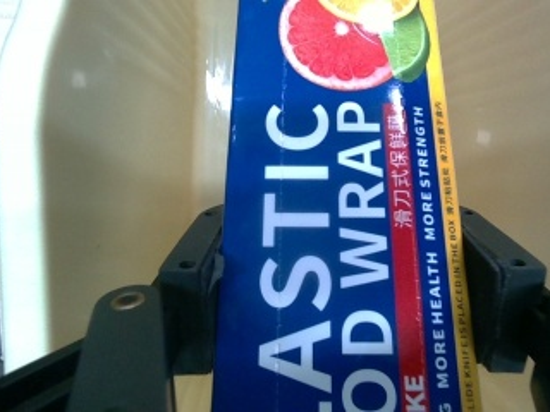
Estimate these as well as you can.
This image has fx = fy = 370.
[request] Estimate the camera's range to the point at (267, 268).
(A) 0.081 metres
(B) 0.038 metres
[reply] (A) 0.081 metres
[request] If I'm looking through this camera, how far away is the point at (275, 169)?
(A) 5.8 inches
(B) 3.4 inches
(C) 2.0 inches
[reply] (B) 3.4 inches
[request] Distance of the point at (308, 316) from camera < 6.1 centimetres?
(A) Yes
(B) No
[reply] (B) No
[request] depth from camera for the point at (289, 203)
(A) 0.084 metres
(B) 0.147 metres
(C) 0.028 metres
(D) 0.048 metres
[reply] (A) 0.084 metres
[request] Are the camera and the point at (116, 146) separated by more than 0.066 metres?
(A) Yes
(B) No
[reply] (A) Yes
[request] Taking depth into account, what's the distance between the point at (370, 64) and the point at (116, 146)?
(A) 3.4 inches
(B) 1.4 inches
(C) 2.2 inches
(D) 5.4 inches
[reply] (A) 3.4 inches
